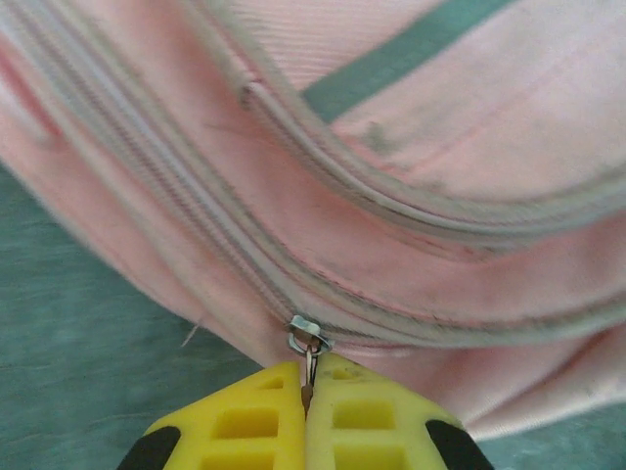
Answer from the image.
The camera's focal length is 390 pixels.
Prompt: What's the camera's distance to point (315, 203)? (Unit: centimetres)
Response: Somewhere near 14.3 cm.

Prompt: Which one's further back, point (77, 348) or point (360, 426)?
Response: It would be point (77, 348).

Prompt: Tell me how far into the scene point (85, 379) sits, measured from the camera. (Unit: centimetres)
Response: Roughly 13.6 cm from the viewpoint.

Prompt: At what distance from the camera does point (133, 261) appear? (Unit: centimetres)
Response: 13.9 cm, roughly.

